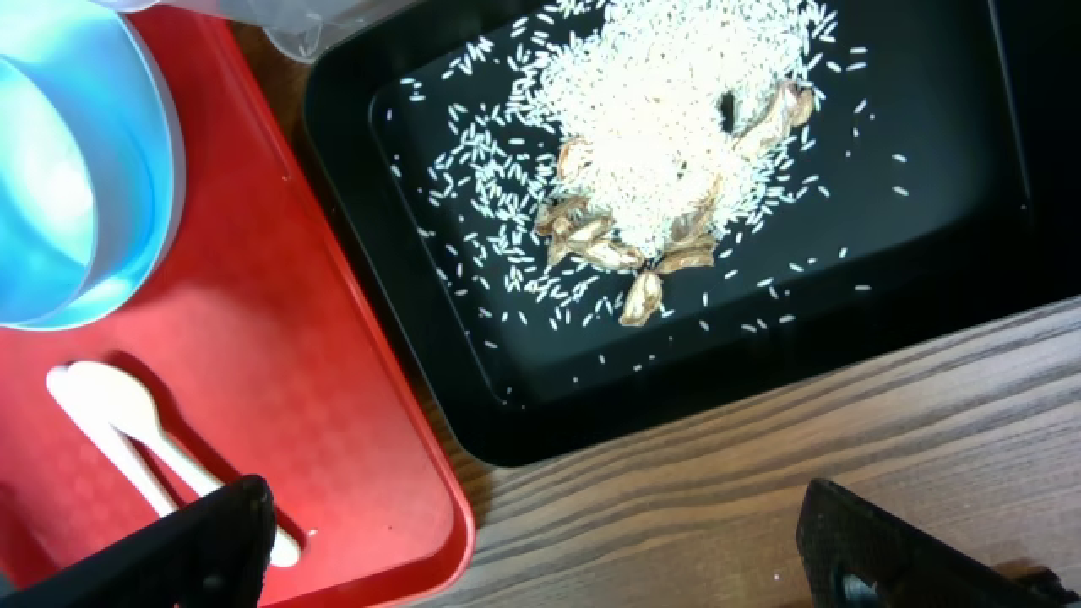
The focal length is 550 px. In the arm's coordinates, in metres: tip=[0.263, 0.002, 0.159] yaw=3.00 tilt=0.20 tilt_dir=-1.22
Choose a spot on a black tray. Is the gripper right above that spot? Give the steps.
Black tray: at (963, 250)
Spot straight below the gripper: (571, 289)
Offset right in the picture ≈ 0.165 m
Offset up in the picture ≈ 0.023 m
Picture right, in the arm's axes = (cos(yaw), sin(yaw)) = (cos(3.00), sin(3.00)) = (-0.990, 0.141)
Picture up, in the arm's axes = (-sin(yaw), cos(yaw)) = (-0.141, -0.990)
Move = offset right * picture right + offset up * picture up = 0.165 * (-0.990, 0.141) + 0.023 * (-0.141, -0.990) = (-0.167, 0.000) m
Target = tip + move = (0.263, 0.002) + (-0.167, 0.000) = (0.096, 0.002) m
Distance to move = sqrt((-0.167)^2 + 0.000^2) = 0.167 m
Lined up (within 0.02 m)? 0.167 >= 0.02, so no
